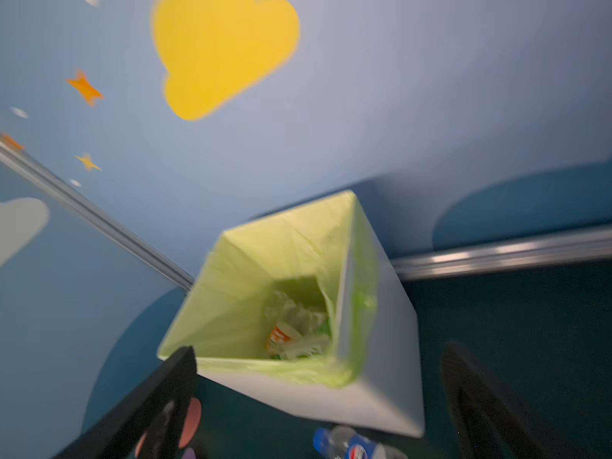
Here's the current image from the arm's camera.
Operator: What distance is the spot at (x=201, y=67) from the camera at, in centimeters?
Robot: It's 35.9 centimeters away.
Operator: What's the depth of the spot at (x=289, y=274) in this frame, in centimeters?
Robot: Its depth is about 52.5 centimeters.
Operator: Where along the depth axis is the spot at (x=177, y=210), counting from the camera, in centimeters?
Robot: The spot at (x=177, y=210) sits about 62.7 centimeters away.
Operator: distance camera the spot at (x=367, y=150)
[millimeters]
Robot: 395 millimeters from the camera.
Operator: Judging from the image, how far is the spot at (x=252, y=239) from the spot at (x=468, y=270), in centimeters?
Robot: Somewhere around 39.6 centimeters.
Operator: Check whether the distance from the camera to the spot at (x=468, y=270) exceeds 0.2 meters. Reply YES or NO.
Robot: YES
